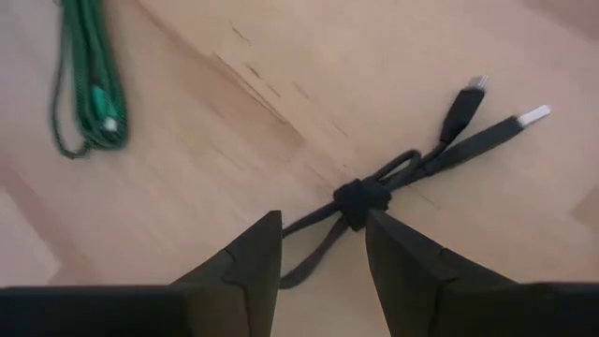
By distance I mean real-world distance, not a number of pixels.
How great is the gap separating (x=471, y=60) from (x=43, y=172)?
9.44 inches

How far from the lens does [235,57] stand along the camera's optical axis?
16.3 cm

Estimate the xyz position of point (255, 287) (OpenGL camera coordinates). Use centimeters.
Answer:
(-0.9, -2.4, -6.3)

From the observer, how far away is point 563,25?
0.134 meters

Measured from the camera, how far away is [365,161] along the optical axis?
0.143 meters

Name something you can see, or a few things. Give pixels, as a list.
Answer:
- black USB cable (360, 200)

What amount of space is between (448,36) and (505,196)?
3.04 inches

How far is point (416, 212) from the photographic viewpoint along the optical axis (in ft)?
0.446

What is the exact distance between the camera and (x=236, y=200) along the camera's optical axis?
0.153m

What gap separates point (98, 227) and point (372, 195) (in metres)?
0.147

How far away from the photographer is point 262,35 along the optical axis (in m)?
0.162

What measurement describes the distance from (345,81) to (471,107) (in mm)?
57

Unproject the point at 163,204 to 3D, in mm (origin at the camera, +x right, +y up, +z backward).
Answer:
(-71, -18, -161)

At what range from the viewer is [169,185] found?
16.1cm

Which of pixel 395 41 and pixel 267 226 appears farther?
pixel 395 41

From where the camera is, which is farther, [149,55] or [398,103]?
[149,55]

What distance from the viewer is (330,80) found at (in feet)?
0.496

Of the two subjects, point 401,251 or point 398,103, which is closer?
point 401,251
